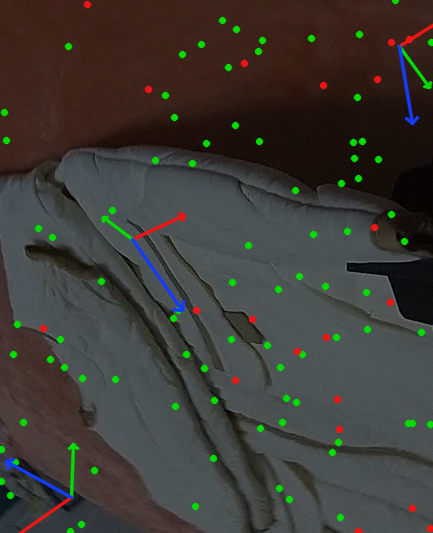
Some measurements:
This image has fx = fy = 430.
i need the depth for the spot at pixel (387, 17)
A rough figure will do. approx. 16 cm
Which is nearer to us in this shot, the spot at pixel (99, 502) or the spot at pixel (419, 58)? the spot at pixel (419, 58)
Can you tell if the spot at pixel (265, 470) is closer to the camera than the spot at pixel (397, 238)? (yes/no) no
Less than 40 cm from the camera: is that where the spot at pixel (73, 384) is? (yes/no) no
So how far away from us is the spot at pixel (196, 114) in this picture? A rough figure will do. approx. 26 cm
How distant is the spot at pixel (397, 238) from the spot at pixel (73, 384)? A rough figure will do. approx. 64 cm
